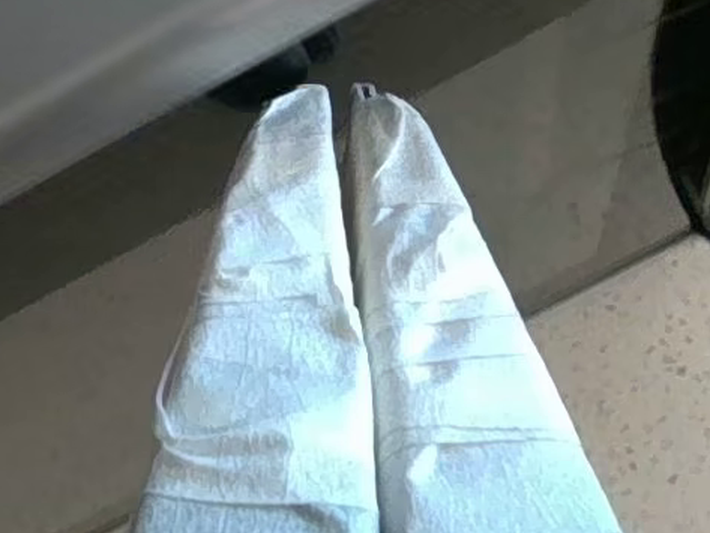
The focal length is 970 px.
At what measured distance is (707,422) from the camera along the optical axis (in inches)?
14.10

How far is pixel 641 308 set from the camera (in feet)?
1.21

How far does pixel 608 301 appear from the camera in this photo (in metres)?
0.37

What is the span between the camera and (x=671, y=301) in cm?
36.9
